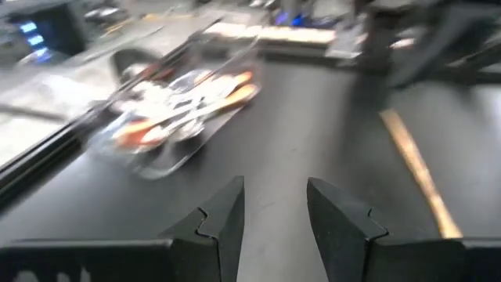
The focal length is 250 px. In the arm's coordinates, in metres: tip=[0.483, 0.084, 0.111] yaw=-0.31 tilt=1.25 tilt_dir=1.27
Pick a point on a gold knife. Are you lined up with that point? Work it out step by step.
Gold knife: at (414, 160)
Where the gripper would land if lowered straight down: below the picture
Error right in the picture: about 0.160 m
Error up in the picture: about 0.127 m
Picture right, in the arm's axes = (cos(yaw), sin(yaw)) = (cos(-0.31), sin(-0.31)) = (0.952, -0.305)
Picture up, in the arm's axes = (-sin(yaw), cos(yaw)) = (0.305, 0.952)
Move = error right * picture right + error up * picture up = 0.160 * (0.952, -0.305) + 0.127 * (0.305, 0.952) = (0.191, 0.072) m
Target = tip + move = (0.483, 0.084) + (0.191, 0.072) = (0.674, 0.156) m
Length of the move = sqrt(0.191^2 + 0.072^2) = 0.204 m
Lined up (within 0.02 m)? 0.204 >= 0.02, so no
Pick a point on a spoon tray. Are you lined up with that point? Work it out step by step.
Spoon tray: at (176, 106)
Where the gripper would land if lowered straight down: below the picture
Error right in the picture: about -0.119 m
Error up in the picture: about 0.231 m
Picture right, in the arm's axes = (cos(yaw), sin(yaw)) = (cos(-0.31), sin(-0.31)) = (0.952, -0.305)
Picture up, in the arm's axes = (-sin(yaw), cos(yaw)) = (0.305, 0.952)
Move = error right * picture right + error up * picture up = -0.119 * (0.952, -0.305) + 0.231 * (0.305, 0.952) = (-0.043, 0.256) m
Target = tip + move = (0.483, 0.084) + (-0.043, 0.256) = (0.440, 0.340) m
Length of the move = sqrt((-0.043)^2 + 0.256^2) = 0.260 m
Lined up (within 0.02 m)? 0.260 >= 0.02, so no
